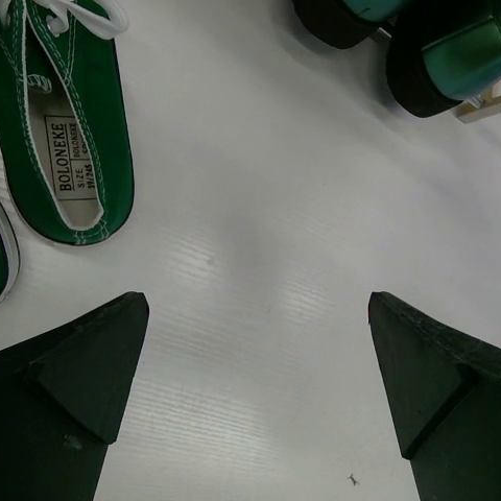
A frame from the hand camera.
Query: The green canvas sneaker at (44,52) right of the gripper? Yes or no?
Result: No.
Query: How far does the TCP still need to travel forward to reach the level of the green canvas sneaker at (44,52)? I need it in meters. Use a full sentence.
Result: Projected onto the approach axis, the distance from the fingertips to the green canvas sneaker at (44,52) comes to 0.119 meters.
